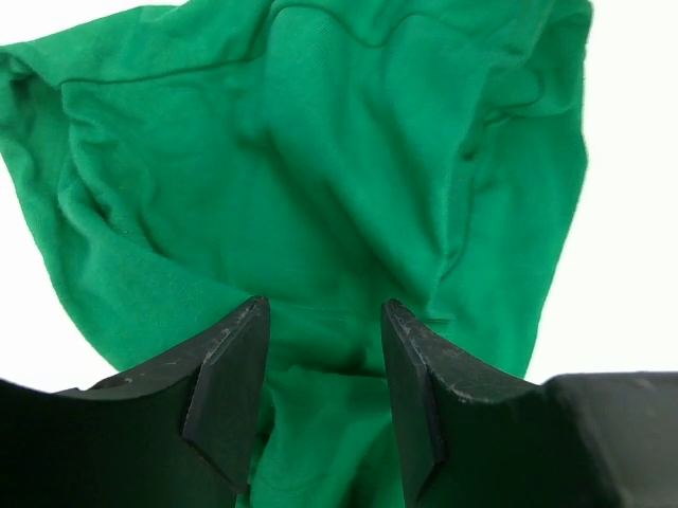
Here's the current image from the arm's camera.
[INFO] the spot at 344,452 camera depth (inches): 7
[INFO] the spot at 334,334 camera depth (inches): 7
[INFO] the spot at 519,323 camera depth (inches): 8
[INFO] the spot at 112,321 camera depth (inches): 6
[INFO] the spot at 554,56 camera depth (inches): 8
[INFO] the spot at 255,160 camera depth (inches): 7
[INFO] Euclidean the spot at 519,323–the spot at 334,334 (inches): 4
